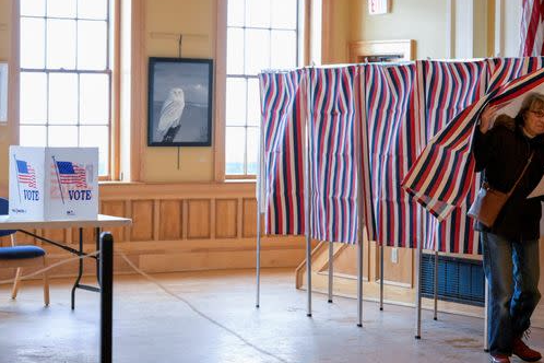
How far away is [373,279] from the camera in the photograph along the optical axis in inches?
338

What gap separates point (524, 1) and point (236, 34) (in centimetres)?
354

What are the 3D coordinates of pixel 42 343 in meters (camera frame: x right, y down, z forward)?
(-1.40, 0.99, 6.88)

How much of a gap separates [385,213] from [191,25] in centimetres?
396

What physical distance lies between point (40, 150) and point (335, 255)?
8.86ft

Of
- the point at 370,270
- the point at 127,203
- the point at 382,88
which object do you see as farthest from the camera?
the point at 127,203

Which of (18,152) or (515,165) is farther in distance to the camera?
(18,152)

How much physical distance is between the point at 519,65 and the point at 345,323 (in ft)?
7.32

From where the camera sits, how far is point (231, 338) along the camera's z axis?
706 centimetres

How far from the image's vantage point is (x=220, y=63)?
10.6m

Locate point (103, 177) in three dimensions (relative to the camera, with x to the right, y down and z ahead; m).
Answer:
(-1.56, -0.04, 10.36)

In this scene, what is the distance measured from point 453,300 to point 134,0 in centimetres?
423

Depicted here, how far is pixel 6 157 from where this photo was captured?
32.0 feet

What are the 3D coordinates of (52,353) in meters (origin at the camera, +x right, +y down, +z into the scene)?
(-1.28, 1.00, 6.57)

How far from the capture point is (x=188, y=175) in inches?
417

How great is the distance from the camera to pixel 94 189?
7412 mm

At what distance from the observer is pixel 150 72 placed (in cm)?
1029

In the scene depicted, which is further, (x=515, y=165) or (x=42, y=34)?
(x=42, y=34)

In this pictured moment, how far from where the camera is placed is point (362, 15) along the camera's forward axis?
11.0m

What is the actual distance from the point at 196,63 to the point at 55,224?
3589 mm

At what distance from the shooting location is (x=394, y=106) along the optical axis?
23.4ft

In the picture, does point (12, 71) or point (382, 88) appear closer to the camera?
point (382, 88)

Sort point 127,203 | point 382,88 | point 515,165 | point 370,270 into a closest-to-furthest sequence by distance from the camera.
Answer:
point 515,165 → point 382,88 → point 370,270 → point 127,203
